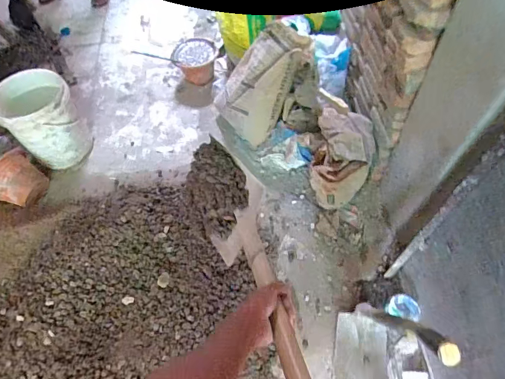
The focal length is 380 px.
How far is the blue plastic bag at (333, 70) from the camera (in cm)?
165.5
